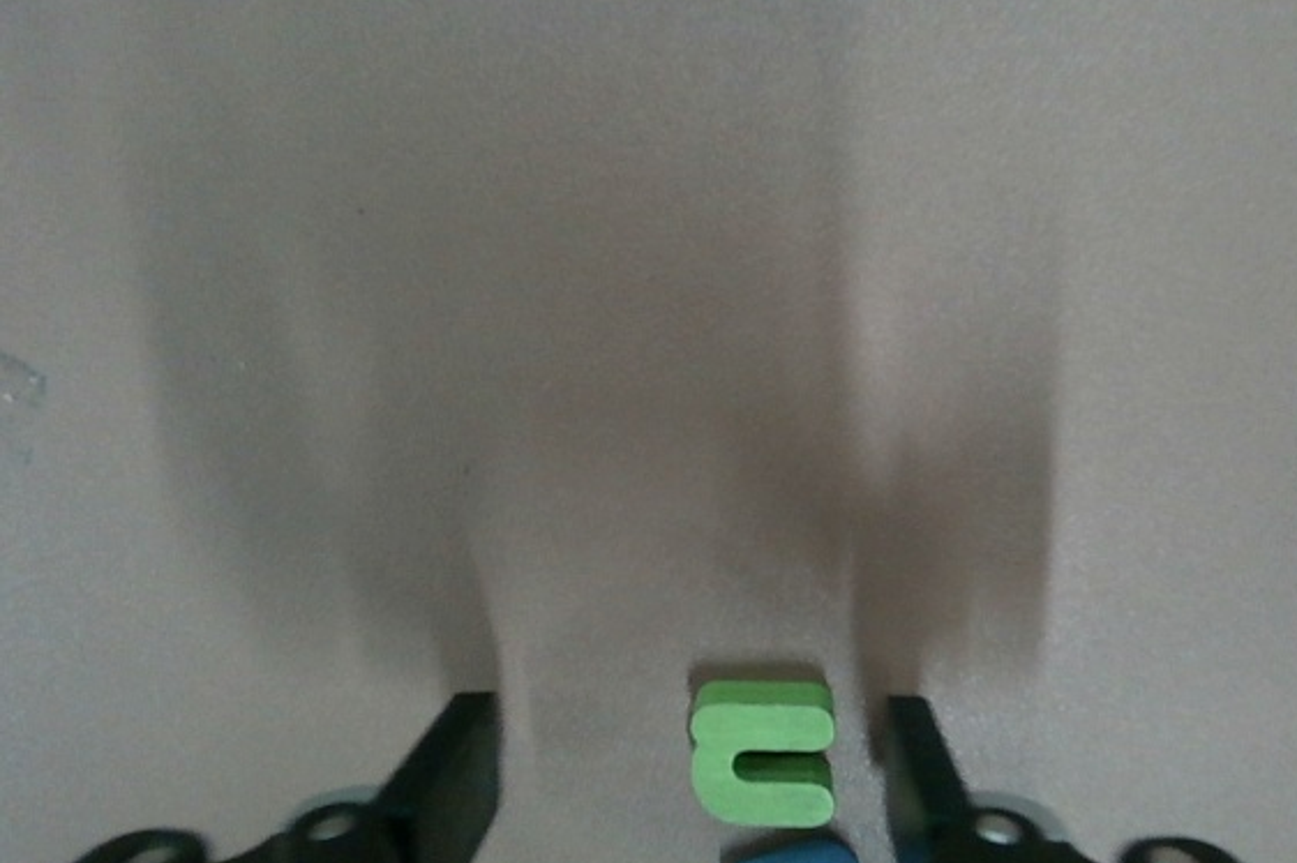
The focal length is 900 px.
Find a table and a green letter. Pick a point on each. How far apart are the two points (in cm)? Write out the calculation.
Table: pixel (1152, 211), depth ~ 13.3 cm
Green letter: pixel (762, 748), depth ~ 15.1 cm
Gap across the image ~ 10.4 cm
Depth gap = 15.1 - 13.3 = 1.8 cm
Total distance = sqrt(gap across the image**2 + depth gap**2) = sqrt(10.4**2 + 1.8**2) = 10.6 cm
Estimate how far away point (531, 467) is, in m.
0.15
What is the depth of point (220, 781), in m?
0.16
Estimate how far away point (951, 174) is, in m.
0.13
